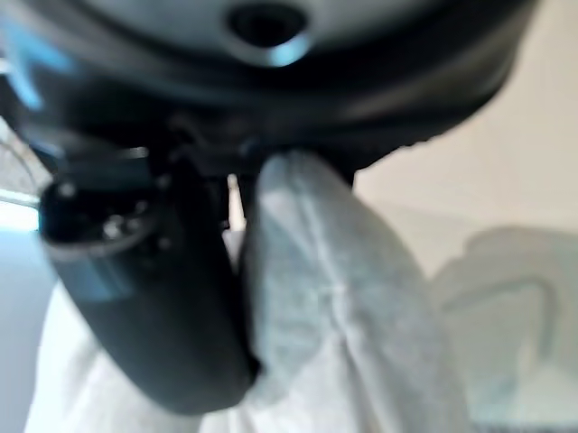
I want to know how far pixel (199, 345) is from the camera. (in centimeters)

approximately 7.0 centimeters

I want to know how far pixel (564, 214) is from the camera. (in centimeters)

approximately 21.7 centimeters

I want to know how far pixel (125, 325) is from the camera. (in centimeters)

approximately 6.1 centimeters

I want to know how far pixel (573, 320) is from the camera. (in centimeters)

approximately 20.9 centimeters

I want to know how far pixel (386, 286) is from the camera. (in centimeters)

approximately 8.1 centimeters

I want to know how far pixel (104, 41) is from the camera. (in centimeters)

approximately 4.6 centimeters

